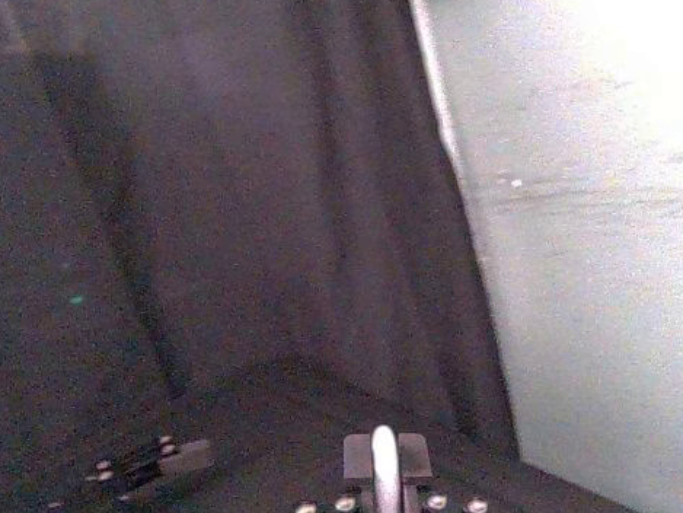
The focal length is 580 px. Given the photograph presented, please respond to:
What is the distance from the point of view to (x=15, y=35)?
2.248 feet

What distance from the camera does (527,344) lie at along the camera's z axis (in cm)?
86.9

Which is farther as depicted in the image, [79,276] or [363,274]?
[363,274]

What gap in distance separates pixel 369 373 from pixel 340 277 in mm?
165

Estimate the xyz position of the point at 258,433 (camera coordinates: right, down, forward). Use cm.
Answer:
(-9.5, 20.3, 66.4)

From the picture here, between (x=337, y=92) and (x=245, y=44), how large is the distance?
145 mm

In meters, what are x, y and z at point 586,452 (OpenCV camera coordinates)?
(0.359, 0.287, 0.844)

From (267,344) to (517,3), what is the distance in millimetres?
588

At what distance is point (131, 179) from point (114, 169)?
26 mm

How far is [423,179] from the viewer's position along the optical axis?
843mm

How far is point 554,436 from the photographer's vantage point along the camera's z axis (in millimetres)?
889

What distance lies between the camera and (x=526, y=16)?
0.685m

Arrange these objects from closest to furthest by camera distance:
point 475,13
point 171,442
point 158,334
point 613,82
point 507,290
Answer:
1. point 171,442
2. point 613,82
3. point 475,13
4. point 158,334
5. point 507,290

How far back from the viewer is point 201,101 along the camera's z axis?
0.787 metres

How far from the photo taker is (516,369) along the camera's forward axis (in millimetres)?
907

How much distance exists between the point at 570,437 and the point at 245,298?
0.529 meters

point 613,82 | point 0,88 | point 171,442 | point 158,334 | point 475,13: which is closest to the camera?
point 171,442

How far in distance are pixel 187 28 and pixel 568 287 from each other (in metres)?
0.623

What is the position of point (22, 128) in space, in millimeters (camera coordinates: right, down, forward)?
(-394, -158, 703)

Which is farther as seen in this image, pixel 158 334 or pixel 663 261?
pixel 158 334

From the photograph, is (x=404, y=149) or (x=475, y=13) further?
(x=404, y=149)

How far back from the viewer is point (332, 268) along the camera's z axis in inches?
34.84

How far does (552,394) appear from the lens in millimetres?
863
